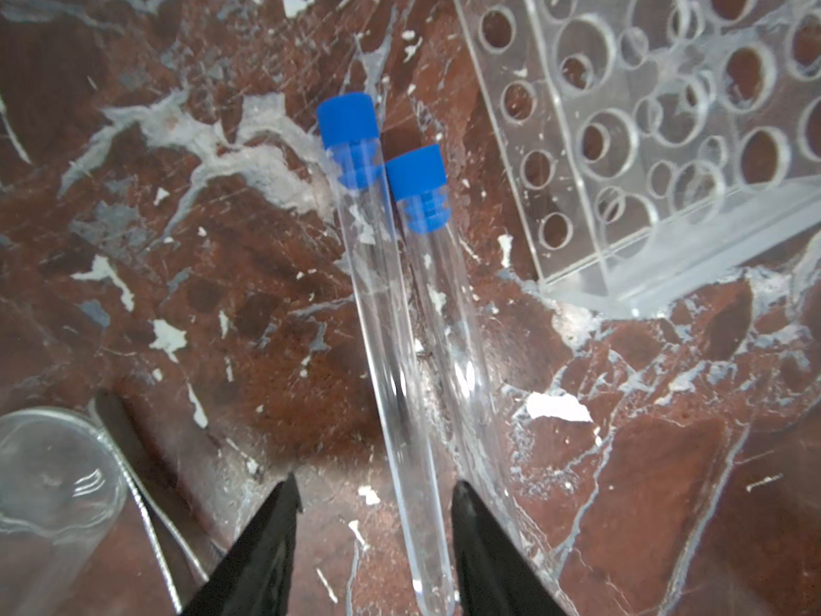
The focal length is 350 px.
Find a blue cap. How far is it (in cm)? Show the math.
Location: (345, 114)
Opposite edges: (318, 125), (375, 113)
Apparent span = sqrt((375 - 318)^2 + (125 - 113)^2) = 58 px
Actual span ≈ 1.5 cm
Depth = focal length * actual span / apparent span = 350 * 1.5 / 58 = 9.1 cm
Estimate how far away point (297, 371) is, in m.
0.112
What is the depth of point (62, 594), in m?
0.112
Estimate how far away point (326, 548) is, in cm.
12.3
